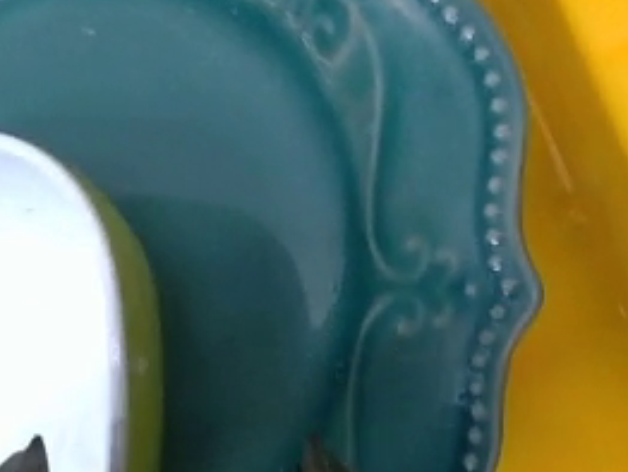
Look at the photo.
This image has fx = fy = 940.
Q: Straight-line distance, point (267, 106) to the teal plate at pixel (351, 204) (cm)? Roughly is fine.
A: 3 cm
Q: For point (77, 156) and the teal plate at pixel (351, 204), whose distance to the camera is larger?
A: Point (77, 156)
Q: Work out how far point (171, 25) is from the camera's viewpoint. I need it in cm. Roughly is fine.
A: 21 cm
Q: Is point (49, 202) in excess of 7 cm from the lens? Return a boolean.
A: True
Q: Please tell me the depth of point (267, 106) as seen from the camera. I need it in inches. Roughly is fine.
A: 8 in
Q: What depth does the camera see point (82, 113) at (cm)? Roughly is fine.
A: 22 cm
